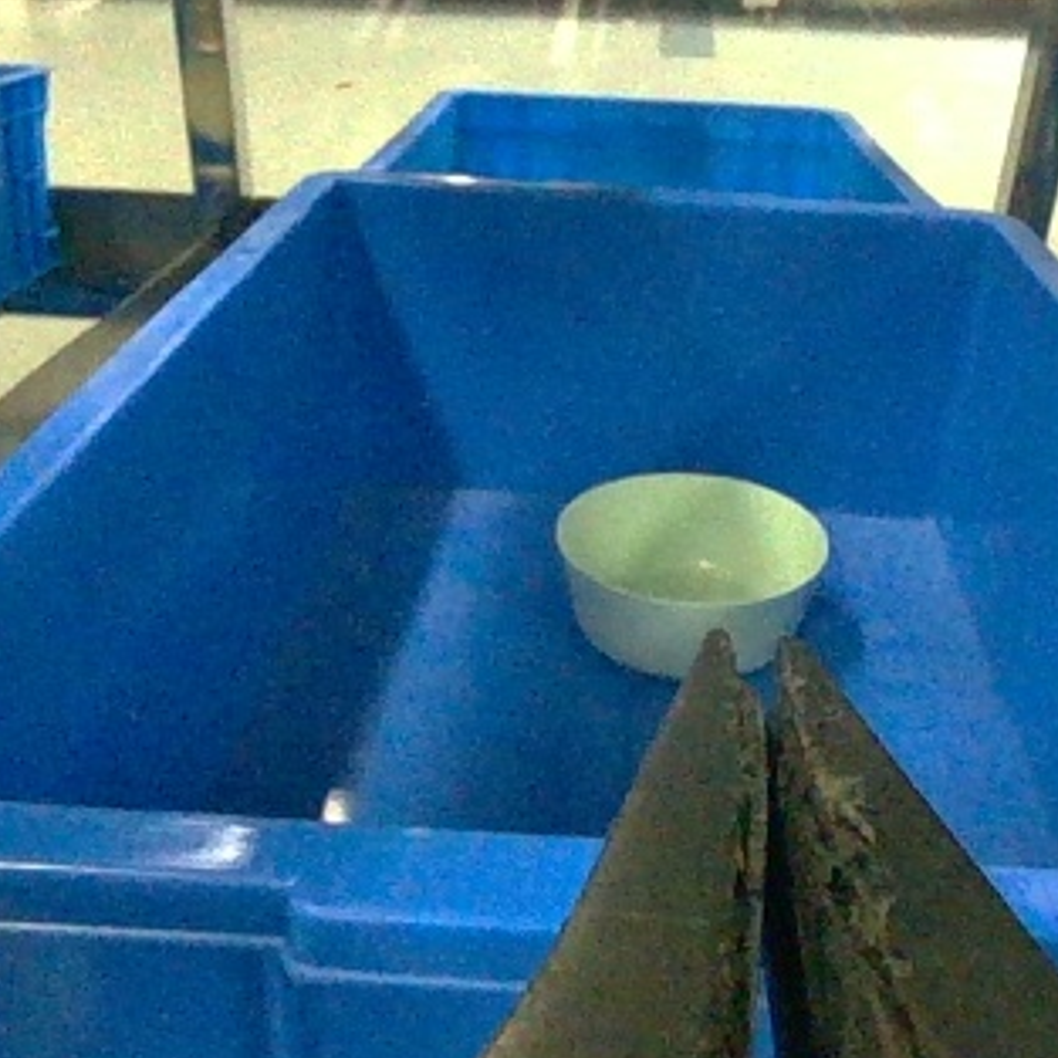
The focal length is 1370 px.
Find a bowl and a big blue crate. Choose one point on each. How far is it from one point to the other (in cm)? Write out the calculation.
Bowl: at (674, 552), depth ~ 63.7 cm
Big blue crate: at (410, 339), depth ~ 69.6 cm
Gap across the image ~ 16.6 cm
Depth gap = 69.6 - 63.7 = 5.9 cm
Straight-line distance = sqrt(gap across the image**2 + depth gap**2) = sqrt(16.6**2 + 5.9**2) = 17.6 cm
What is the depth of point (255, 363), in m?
0.530
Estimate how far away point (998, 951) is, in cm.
7.0
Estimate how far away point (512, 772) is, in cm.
51.6
